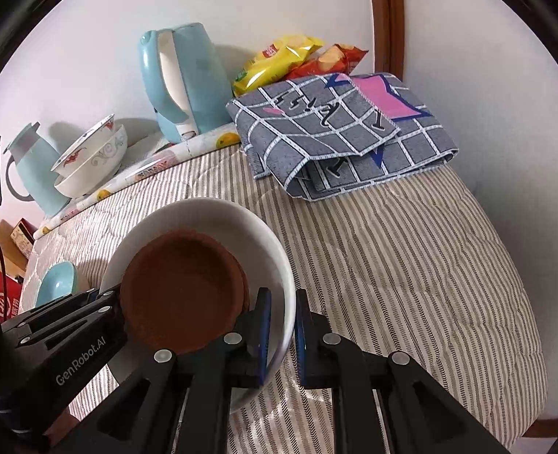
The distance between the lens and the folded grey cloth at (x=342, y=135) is 0.242 meters.
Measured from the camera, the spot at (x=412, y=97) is 0.245 meters away.
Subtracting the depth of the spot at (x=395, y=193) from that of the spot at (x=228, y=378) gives -0.165 meters.
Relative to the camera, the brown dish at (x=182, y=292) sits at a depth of 0.119 meters.
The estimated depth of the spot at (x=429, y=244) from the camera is 0.183 meters.
